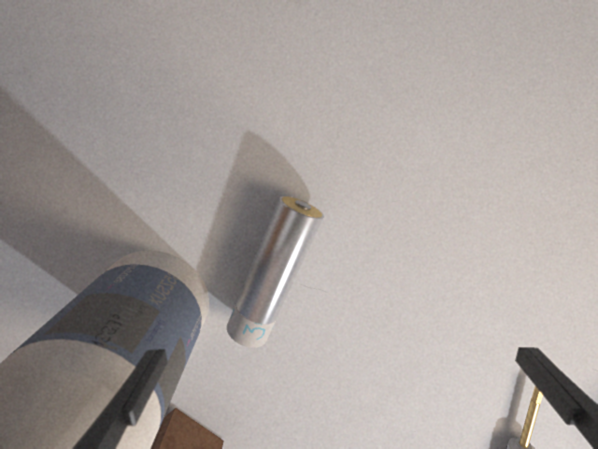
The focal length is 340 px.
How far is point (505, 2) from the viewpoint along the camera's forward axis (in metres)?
0.130

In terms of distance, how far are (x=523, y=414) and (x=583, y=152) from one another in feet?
0.502

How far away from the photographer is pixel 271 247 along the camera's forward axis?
14.3 cm

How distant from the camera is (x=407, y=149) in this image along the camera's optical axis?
0.148m

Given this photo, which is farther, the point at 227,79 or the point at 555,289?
the point at 555,289

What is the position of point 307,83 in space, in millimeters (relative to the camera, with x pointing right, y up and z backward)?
(4, 58, -139)

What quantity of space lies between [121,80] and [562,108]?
0.183 metres

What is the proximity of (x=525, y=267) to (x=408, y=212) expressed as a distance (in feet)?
0.221

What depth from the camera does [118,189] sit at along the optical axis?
0.154m

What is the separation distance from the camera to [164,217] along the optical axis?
0.158 m

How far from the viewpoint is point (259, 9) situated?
0.427ft

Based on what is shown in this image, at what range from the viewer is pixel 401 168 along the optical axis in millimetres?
151

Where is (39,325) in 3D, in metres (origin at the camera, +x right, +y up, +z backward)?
(-0.136, -0.053, -0.178)

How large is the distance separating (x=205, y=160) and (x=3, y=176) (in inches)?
3.57

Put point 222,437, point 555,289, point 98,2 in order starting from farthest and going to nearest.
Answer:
point 222,437 > point 555,289 > point 98,2

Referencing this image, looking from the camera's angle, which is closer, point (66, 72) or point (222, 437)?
point (66, 72)

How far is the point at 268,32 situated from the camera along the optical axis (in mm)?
133
